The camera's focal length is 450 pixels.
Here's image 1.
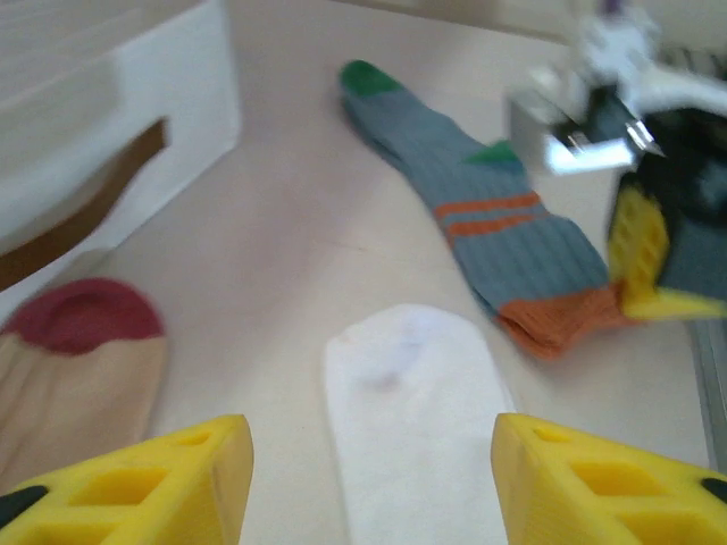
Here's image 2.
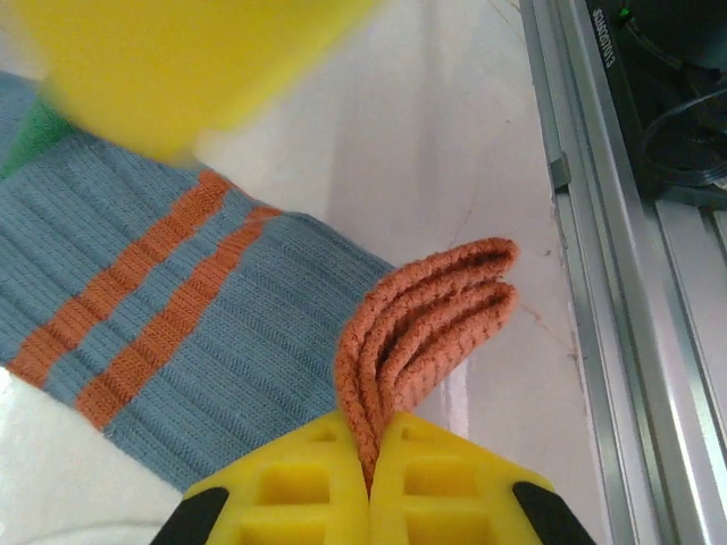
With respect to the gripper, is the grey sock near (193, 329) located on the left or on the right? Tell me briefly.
From what I can see, left.

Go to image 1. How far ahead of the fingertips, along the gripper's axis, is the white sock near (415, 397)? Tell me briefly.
Close to 9.6 centimetres.

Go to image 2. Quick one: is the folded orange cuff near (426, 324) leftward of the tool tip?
no

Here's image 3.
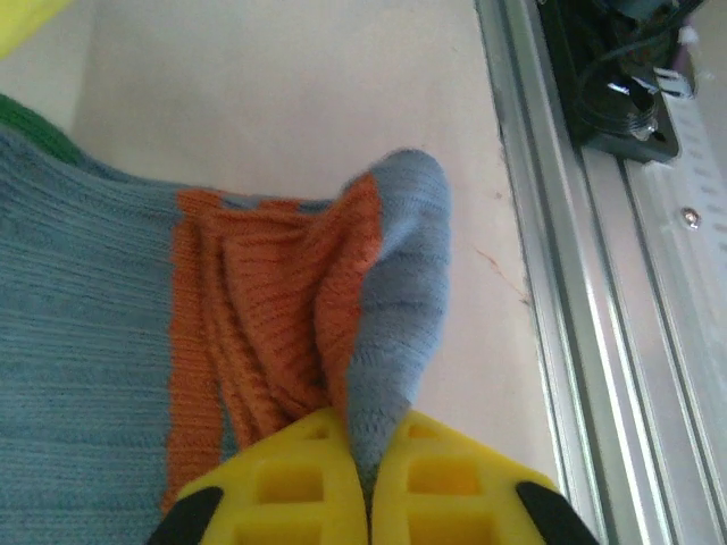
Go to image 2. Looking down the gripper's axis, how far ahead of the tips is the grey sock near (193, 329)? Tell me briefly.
3.5 centimetres along the approach axis.

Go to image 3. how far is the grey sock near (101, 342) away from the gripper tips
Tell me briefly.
That's about 5.7 centimetres.

